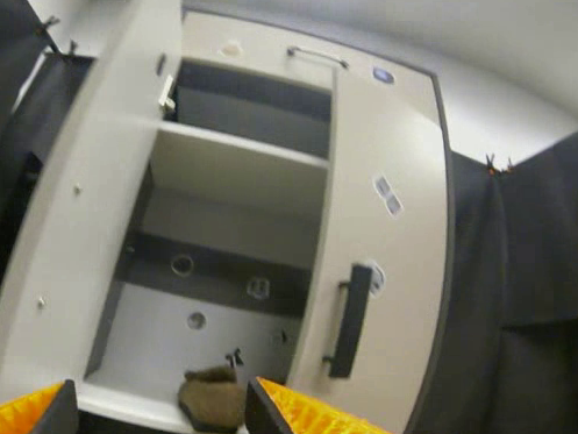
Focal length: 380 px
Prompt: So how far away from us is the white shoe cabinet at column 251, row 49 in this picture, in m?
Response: Roughly 0.612 meters.

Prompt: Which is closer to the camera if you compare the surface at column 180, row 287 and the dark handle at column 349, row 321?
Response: The dark handle at column 349, row 321.

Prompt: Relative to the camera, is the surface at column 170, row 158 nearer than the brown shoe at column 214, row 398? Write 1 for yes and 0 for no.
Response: 0

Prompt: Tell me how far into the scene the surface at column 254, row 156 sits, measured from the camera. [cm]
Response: Roughly 54.9 centimeters.

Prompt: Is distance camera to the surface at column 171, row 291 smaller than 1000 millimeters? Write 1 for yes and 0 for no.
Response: 1

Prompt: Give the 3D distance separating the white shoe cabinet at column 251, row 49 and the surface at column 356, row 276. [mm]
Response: Roughly 477 millimeters.

